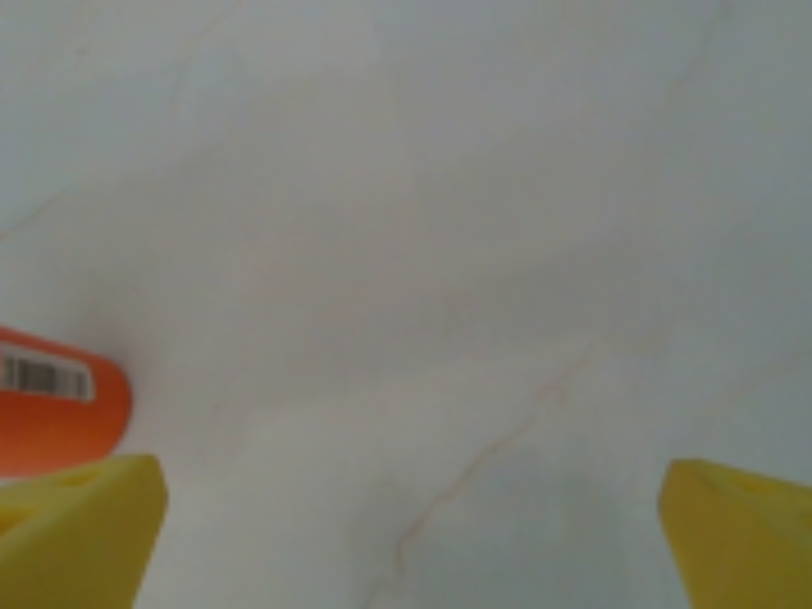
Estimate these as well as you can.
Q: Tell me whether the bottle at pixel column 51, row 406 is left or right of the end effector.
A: I'd say left.
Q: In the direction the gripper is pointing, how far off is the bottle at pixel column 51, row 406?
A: Around 6.9 cm to go.
